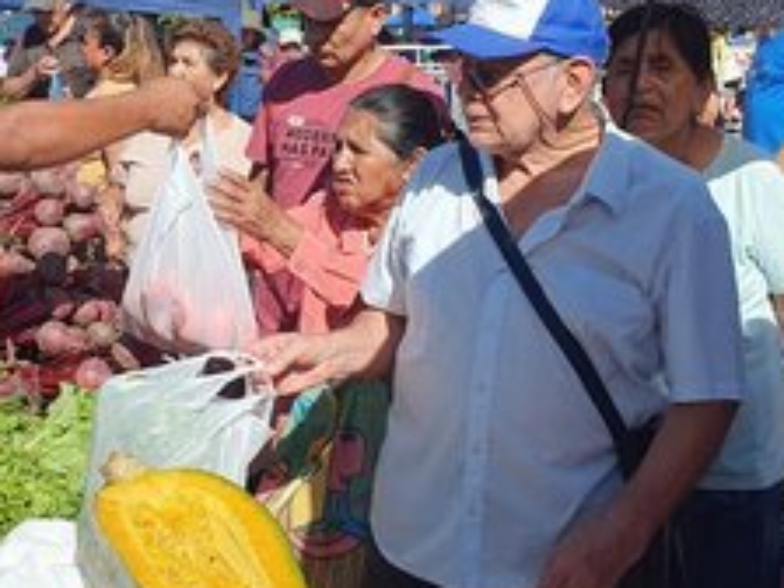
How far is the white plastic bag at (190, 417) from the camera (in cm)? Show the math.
Edges: (92, 426), (271, 426)
True size ≈ 32.4 cm
Size in the image = 271 - 92 = 179 px
Focal length ≈ 1480 px
Distance = focal length * true size / size in the image = 1480 * 32.4 / 179 = 267.9 cm
